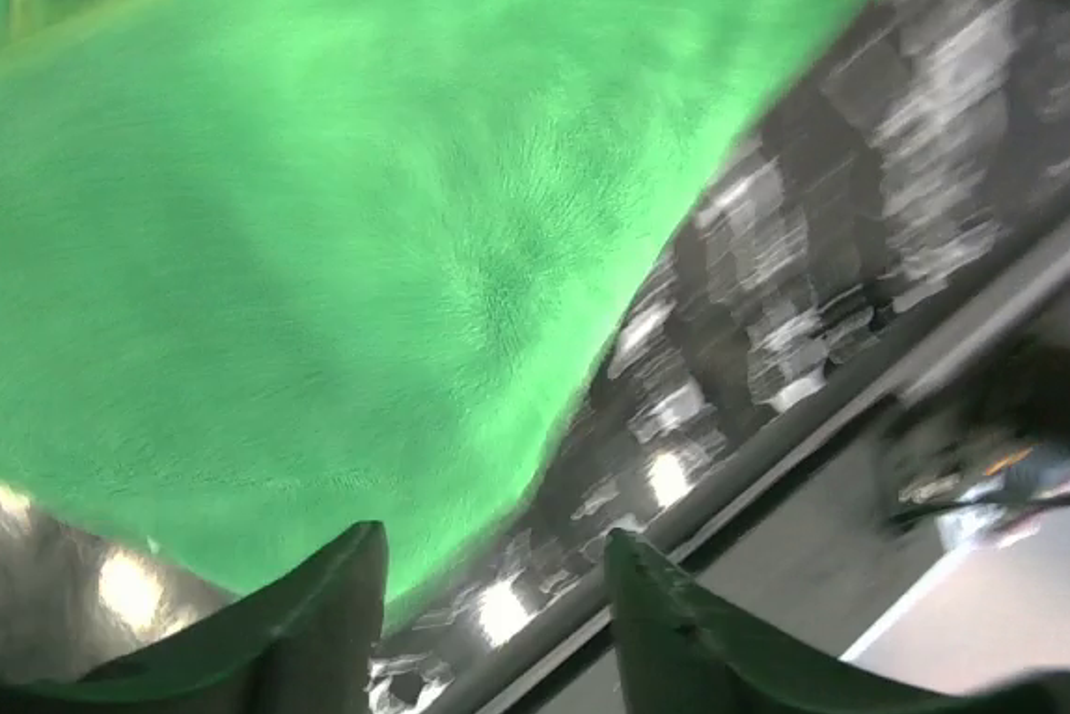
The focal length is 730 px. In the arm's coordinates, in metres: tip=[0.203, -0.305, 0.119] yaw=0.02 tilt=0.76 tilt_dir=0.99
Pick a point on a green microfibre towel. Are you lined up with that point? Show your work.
Green microfibre towel: at (271, 273)
Where the gripper would land if lowered vertically: (345, 436)
Offset right in the image ~ -0.021 m
Offset up in the image ~ 0.052 m
Image right, in the arm's axes = (cos(yaw), sin(yaw)) = (cos(0.02), sin(0.02)) = (1.000, 0.020)
Image up, in the arm's axes = (-sin(yaw), cos(yaw)) = (-0.020, 1.000)
Move = offset right * image right + offset up * image up = -0.021 * (1.000, 0.020) + 0.052 * (-0.020, 1.000) = (-0.022, 0.052) m
Target = tip + move = (0.203, -0.305) + (-0.022, 0.052) = (0.181, -0.253) m
Distance to move = sqrt((-0.022)**2 + 0.052**2) = 0.056 m
Lined up (within 0.02 m)? 0.056 >= 0.02, so no
